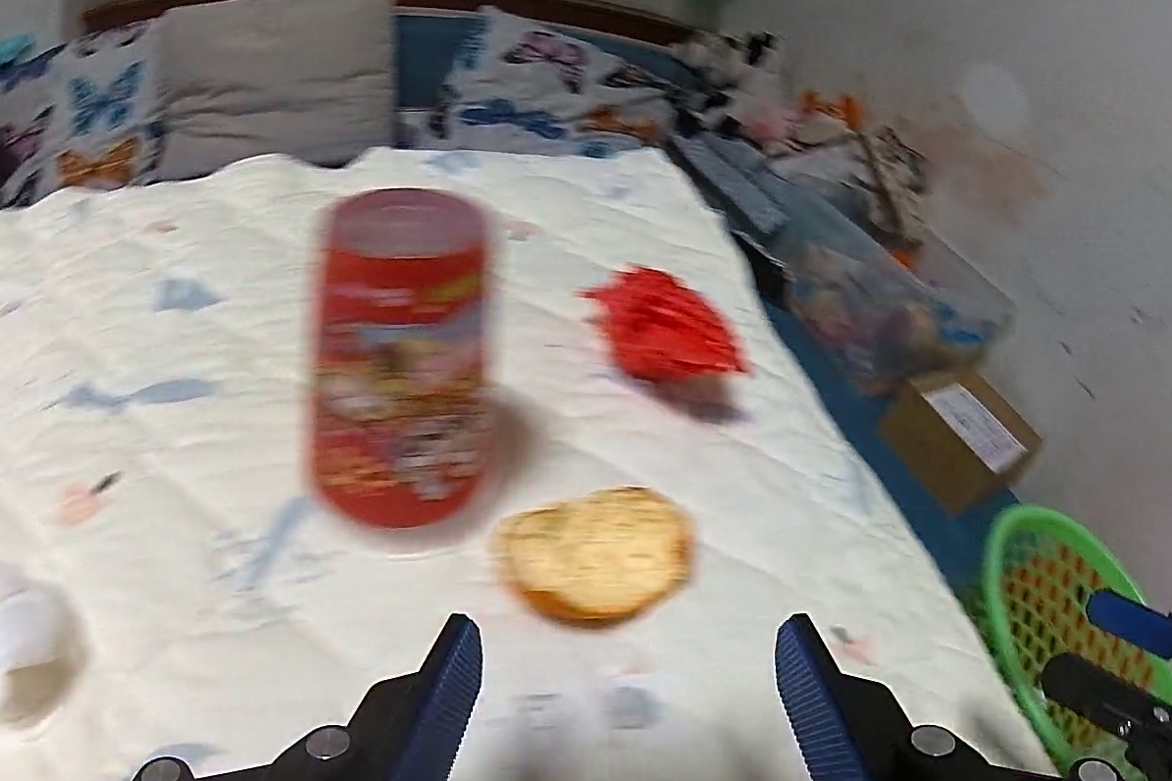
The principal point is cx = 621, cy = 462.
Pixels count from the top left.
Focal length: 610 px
x, y, z in m of the red scrap relative to the camera (x forward, y left, z up)?
(0.304, -0.022, 0.071)
